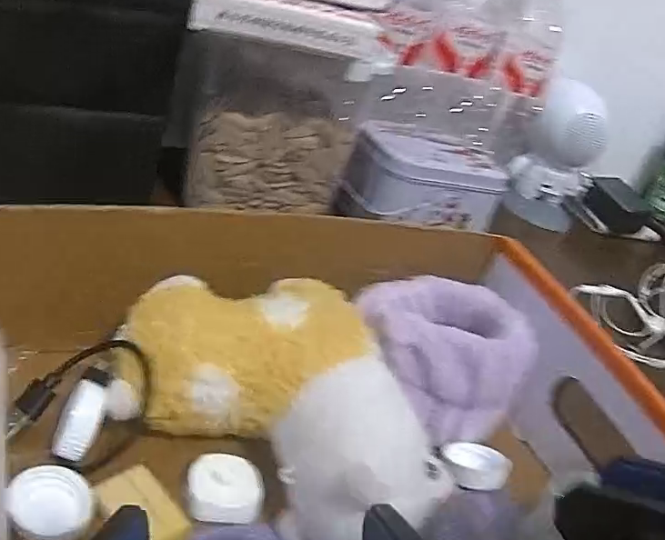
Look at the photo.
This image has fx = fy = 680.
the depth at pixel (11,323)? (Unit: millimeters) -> Roughly 260 millimeters.
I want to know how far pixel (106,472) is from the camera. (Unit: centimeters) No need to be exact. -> 23 centimeters.
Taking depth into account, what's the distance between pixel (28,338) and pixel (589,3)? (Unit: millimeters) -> My estimate is 544 millimeters.
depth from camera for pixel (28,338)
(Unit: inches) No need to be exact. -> 10 inches or so.
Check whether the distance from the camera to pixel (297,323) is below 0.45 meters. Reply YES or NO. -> YES
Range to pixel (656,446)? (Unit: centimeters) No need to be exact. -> 25 centimeters from the camera.
